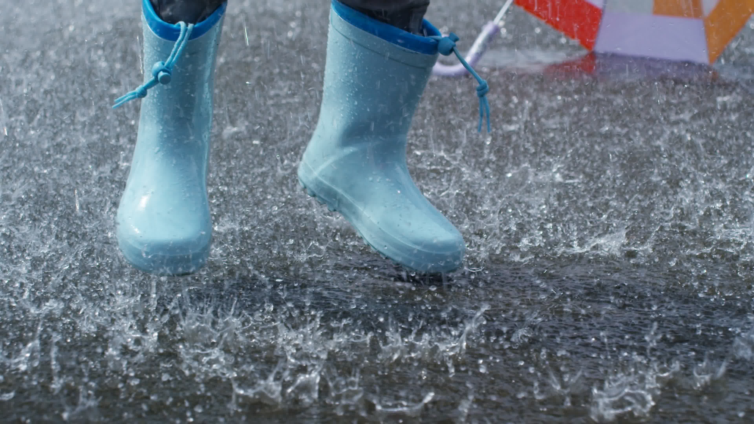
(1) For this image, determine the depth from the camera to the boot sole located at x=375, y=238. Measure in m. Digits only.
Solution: 1.29
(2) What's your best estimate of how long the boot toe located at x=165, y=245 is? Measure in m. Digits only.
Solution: 0.08
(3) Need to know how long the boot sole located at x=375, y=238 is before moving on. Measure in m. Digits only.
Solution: 0.17
